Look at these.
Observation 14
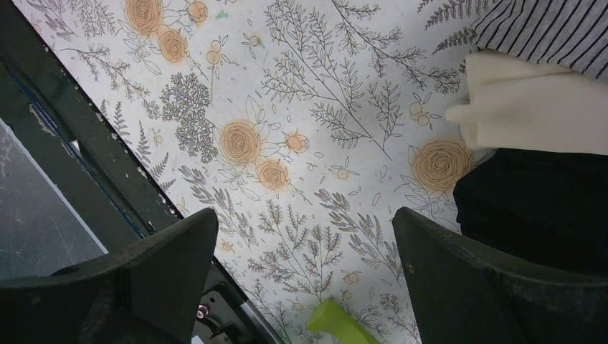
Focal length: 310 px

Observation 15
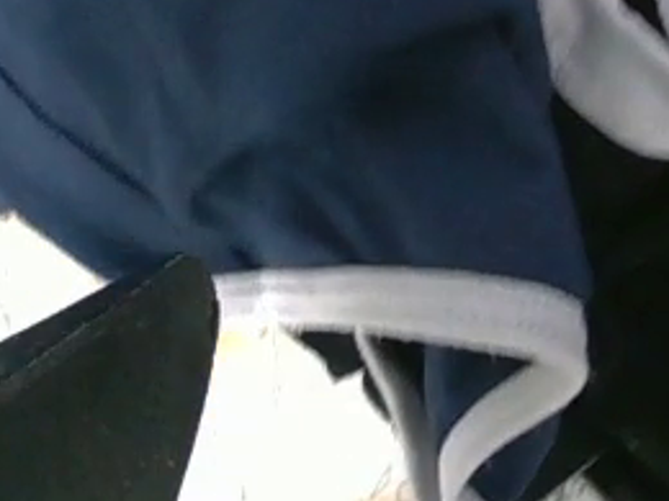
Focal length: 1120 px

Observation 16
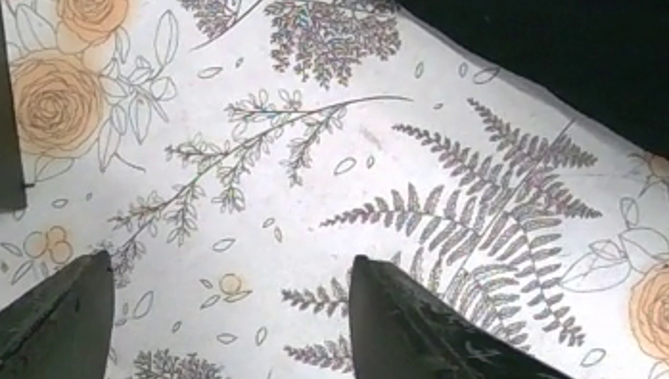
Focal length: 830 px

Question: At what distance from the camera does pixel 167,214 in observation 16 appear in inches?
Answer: approx. 11.6 inches

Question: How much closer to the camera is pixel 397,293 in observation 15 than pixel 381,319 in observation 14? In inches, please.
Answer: 5.0 inches

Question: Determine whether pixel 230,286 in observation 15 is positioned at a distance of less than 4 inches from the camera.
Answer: no

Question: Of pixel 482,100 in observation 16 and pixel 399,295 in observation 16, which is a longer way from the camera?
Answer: pixel 482,100 in observation 16

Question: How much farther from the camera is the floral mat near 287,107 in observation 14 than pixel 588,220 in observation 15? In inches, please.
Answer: 2.4 inches

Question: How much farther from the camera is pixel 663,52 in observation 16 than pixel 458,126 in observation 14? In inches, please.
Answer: 2.8 inches

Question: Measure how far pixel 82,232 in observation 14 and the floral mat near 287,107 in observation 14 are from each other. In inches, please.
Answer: approx. 12.2 inches

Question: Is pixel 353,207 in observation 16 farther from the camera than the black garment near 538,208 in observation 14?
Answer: yes

